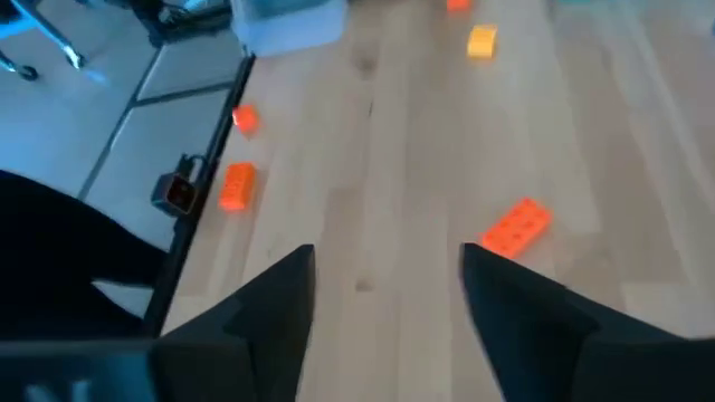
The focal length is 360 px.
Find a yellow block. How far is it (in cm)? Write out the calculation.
Pixel: (483, 37)
Opposite edges: (479, 57), (484, 24)
Apparent size = √((484 - 479)² + (57 - 24)²) = 33 px
Actual size ≈ 4.6 cm
Depth = focal length × actual size / apparent size = 360 × 4.6 / 33 = 50.2 cm
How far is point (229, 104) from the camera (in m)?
0.605
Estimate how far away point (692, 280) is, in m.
0.292
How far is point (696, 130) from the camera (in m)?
0.353
